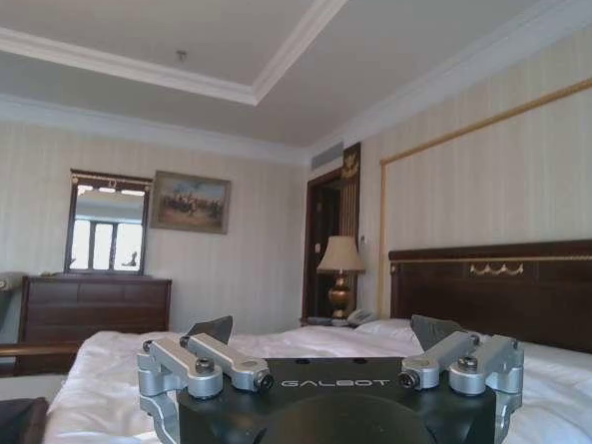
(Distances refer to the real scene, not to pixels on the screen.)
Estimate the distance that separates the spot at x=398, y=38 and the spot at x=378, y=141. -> Around 1.09 m.
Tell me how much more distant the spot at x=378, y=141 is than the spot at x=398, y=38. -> Around 0.99 m.
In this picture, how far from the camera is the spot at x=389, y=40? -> Around 2.55 m.
